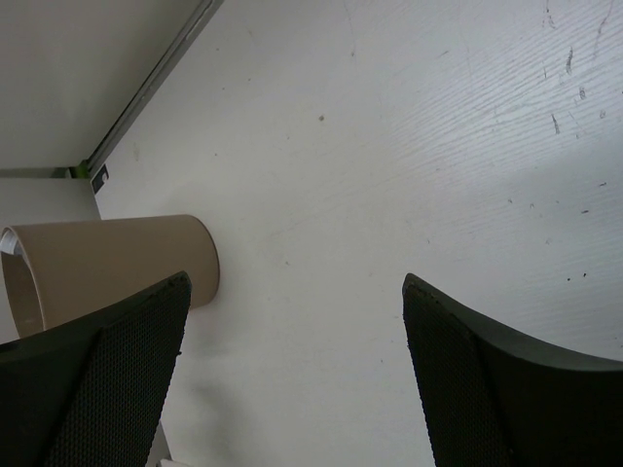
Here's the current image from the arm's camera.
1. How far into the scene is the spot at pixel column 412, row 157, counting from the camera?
36.4 centimeters.
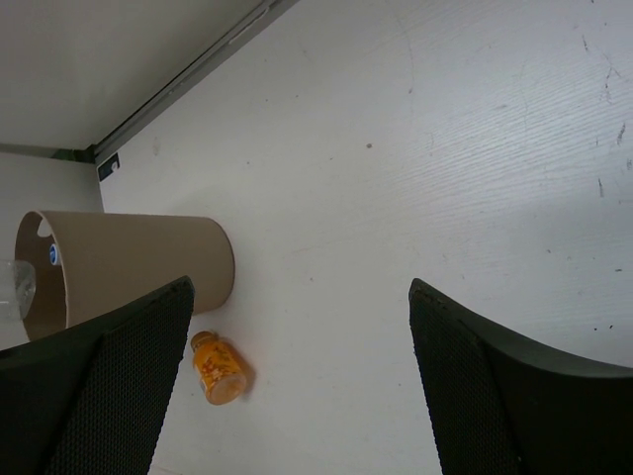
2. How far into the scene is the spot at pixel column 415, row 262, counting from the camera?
42.6 centimeters.
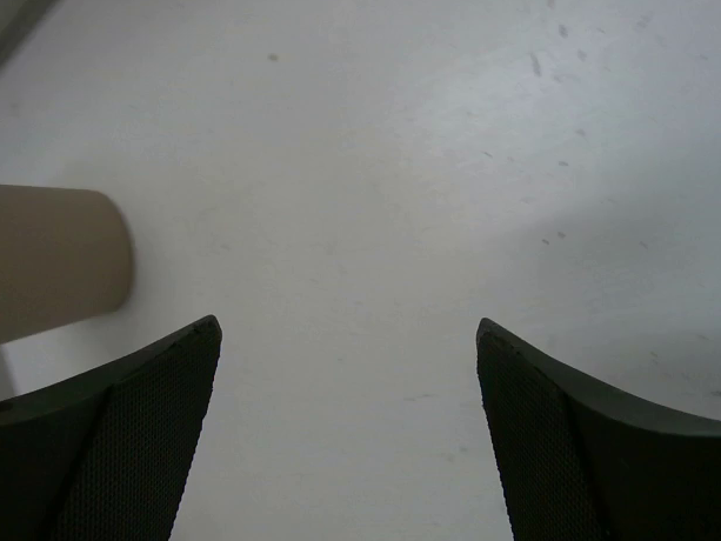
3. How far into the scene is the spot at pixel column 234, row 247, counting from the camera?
46.8 centimeters.
